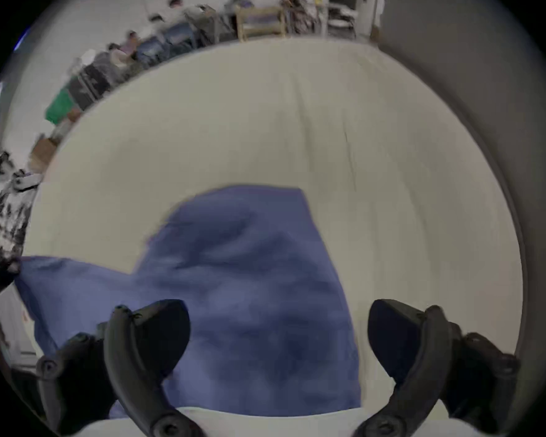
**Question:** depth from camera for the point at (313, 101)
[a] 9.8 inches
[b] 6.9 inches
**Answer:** a

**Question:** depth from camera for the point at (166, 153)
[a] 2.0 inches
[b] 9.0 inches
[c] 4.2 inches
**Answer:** b

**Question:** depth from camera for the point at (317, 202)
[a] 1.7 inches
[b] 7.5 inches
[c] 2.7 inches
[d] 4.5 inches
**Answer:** b

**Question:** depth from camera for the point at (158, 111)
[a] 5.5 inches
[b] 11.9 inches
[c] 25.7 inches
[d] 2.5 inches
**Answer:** b

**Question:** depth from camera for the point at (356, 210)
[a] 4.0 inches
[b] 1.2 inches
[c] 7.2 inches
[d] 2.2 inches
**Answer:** c

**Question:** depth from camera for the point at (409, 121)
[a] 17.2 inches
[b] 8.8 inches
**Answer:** b

